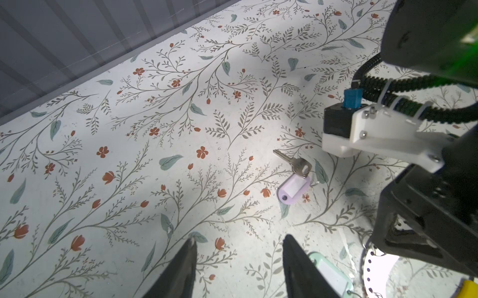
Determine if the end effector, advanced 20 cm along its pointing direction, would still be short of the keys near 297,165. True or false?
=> False
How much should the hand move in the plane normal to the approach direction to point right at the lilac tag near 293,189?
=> 7.0 cm to the right / 4.8 cm down
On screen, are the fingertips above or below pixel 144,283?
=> Above
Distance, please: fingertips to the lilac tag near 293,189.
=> Roughly 13.4 cm
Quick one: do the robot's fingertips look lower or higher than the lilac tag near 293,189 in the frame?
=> Lower
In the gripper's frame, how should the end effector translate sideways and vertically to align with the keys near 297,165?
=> 8.0 cm to the right / 3.0 cm down
